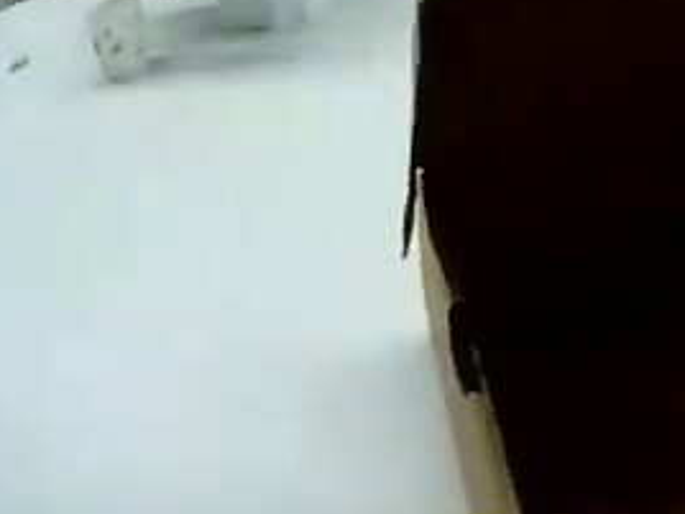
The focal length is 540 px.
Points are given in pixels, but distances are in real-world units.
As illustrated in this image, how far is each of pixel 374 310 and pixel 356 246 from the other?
1.82 inches

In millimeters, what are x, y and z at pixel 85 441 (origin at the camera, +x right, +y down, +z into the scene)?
(-135, 84, 238)

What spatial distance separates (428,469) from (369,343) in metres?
0.07

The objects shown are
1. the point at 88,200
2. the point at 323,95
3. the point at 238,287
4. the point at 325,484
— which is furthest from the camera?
the point at 323,95

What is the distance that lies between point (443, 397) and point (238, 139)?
10.27 inches

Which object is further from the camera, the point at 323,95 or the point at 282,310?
the point at 323,95

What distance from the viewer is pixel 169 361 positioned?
0.26 metres

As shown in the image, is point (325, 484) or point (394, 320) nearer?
point (325, 484)

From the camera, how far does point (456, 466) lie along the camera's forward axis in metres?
0.20

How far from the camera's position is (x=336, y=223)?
0.31 m

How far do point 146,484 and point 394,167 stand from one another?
0.770 ft

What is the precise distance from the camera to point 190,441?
228 millimetres

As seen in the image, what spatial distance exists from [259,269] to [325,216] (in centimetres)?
5.2

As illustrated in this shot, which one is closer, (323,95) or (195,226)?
(195,226)

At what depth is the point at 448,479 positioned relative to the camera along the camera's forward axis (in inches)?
7.68

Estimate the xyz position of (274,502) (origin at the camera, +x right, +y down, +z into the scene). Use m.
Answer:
(-0.033, 0.096, 0.202)

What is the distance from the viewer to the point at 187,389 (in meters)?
0.25

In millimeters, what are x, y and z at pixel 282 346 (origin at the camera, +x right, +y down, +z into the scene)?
(-30, 41, 256)

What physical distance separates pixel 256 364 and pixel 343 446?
0.06m

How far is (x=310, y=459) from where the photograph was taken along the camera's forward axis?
213mm

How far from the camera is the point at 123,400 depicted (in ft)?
0.82

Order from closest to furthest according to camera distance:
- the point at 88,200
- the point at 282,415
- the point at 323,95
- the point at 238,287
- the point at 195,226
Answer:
the point at 282,415 < the point at 238,287 < the point at 195,226 < the point at 88,200 < the point at 323,95

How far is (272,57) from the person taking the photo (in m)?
0.50
